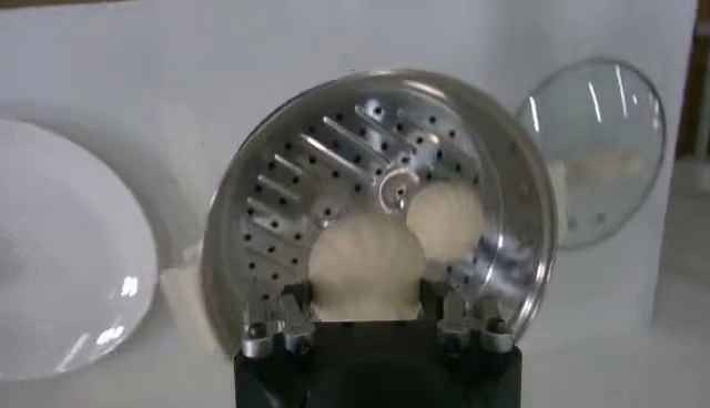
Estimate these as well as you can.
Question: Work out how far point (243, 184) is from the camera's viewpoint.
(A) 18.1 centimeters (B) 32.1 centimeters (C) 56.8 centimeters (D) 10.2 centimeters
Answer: B

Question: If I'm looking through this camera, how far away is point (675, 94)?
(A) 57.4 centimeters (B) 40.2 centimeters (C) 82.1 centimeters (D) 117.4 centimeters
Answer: A

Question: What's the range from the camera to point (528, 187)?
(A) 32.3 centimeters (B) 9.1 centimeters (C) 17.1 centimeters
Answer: A

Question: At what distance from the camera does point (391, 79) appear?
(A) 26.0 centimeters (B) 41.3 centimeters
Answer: A

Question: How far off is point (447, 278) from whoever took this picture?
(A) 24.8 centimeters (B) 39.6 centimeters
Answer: B

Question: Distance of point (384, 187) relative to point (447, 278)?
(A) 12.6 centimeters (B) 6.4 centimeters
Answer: A

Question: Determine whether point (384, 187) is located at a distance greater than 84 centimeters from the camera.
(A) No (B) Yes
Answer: A

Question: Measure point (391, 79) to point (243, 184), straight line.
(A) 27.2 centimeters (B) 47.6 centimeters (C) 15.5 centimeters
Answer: C

